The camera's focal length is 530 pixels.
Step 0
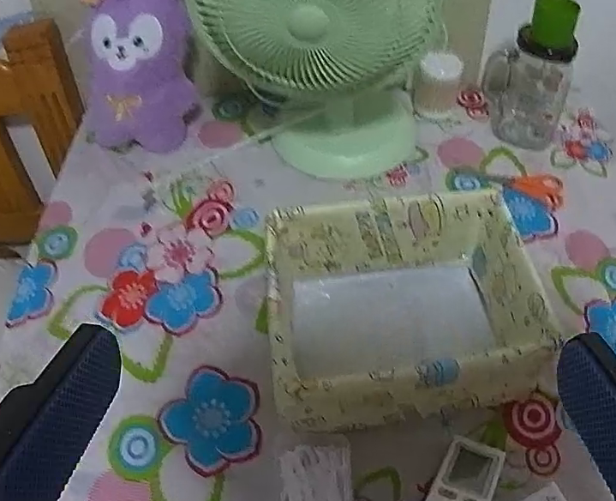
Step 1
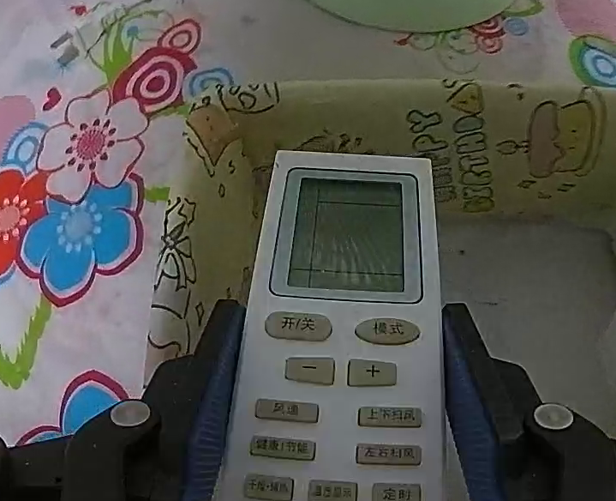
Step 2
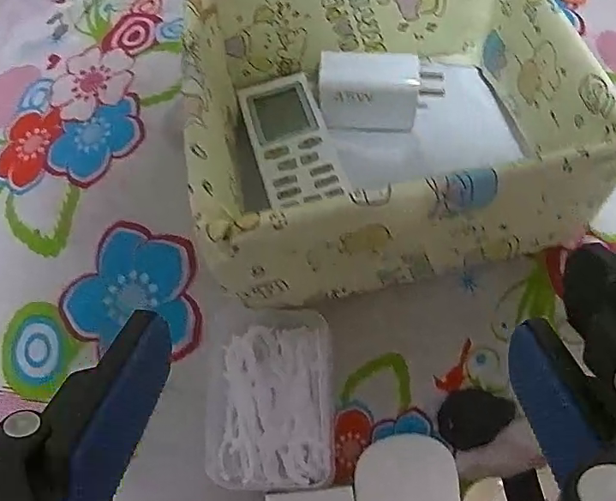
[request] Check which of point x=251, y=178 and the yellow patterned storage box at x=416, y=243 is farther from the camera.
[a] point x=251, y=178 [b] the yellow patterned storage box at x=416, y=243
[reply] a
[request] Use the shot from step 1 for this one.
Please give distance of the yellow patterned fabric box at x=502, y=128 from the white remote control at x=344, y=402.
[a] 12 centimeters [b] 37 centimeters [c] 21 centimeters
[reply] a
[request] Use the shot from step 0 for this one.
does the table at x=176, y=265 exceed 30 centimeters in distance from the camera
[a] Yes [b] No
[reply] a
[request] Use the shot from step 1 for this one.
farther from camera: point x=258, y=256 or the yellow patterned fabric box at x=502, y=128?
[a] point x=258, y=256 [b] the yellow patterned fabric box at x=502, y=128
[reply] b
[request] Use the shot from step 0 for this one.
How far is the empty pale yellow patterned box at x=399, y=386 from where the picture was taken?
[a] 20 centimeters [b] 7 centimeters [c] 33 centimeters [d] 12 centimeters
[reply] c
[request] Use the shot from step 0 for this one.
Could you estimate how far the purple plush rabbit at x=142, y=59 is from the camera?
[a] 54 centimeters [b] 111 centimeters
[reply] a
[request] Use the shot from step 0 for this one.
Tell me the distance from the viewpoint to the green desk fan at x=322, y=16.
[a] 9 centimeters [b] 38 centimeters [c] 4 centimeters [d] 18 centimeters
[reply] b
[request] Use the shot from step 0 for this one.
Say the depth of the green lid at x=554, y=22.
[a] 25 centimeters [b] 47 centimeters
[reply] b
